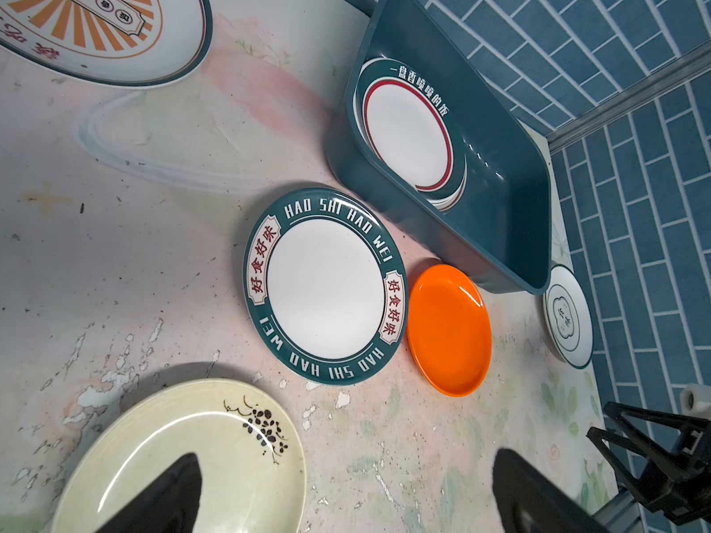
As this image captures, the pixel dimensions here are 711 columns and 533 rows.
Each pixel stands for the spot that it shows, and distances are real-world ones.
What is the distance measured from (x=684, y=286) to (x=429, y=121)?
0.577 metres

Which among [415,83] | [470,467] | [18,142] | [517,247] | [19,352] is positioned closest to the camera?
[19,352]

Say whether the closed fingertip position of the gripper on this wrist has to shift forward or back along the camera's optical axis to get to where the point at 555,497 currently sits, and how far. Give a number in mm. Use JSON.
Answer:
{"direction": "back", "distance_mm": 21}

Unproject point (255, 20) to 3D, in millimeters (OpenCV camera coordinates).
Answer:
(-107, -244, 337)

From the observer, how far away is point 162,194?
0.784ft

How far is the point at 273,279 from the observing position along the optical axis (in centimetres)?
26.9

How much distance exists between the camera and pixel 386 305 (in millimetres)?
329

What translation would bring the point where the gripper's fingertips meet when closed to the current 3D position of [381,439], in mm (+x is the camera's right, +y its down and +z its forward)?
(30, 107, 204)

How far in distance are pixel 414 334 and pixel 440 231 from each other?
11.2 cm

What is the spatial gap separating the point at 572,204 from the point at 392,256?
64.1 cm

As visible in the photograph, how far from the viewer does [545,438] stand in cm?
45.8

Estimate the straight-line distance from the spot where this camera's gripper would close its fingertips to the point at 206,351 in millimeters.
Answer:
178

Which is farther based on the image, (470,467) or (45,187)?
(470,467)

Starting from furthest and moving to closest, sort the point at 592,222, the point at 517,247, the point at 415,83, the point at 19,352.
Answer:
the point at 592,222 > the point at 517,247 > the point at 415,83 > the point at 19,352

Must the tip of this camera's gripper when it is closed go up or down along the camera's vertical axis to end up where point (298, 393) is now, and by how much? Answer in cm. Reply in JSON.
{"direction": "down", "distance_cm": 4.9}

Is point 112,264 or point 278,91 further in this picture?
point 278,91

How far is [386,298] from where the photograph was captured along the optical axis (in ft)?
1.090

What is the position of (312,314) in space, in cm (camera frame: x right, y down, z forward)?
(-4.2, 4.5, 28.4)

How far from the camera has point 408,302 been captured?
1.099ft

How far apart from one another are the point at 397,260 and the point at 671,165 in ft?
2.136

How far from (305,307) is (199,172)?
0.144 m

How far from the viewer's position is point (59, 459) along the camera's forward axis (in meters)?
0.167

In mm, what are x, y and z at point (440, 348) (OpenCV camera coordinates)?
(103, 96, 366)

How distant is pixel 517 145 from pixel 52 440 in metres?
0.609

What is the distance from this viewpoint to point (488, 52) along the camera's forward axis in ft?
1.828

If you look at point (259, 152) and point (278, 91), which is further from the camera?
point (278, 91)

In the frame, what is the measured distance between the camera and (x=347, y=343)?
295 millimetres
